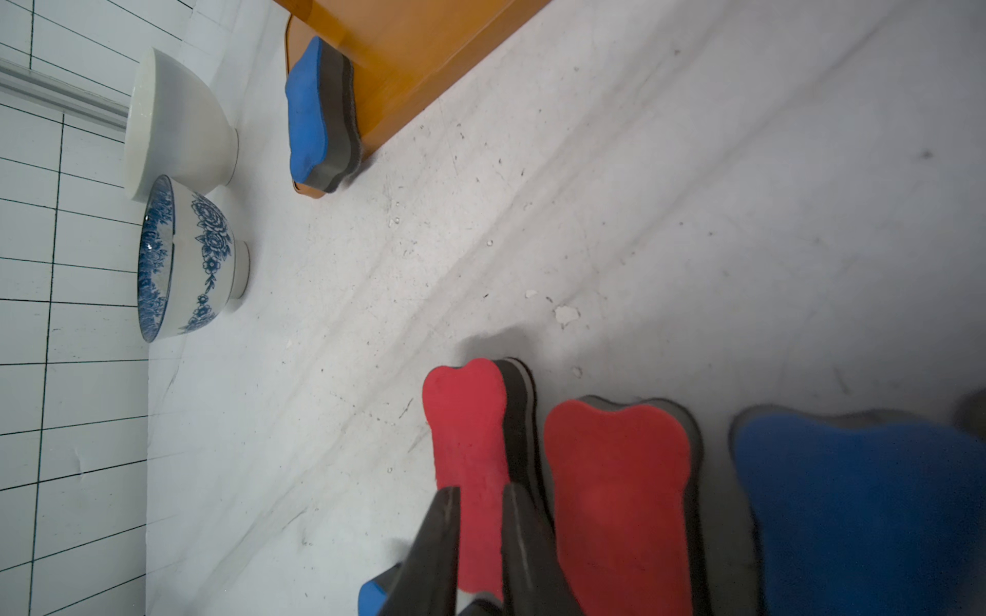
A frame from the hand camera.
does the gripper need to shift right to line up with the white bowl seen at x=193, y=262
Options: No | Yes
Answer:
No
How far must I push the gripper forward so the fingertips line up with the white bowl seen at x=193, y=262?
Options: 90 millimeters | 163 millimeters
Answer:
163 millimeters
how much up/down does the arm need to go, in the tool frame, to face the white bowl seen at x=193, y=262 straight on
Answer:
Up by 8 millimeters
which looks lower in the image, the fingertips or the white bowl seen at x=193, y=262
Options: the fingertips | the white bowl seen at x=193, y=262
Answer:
the fingertips
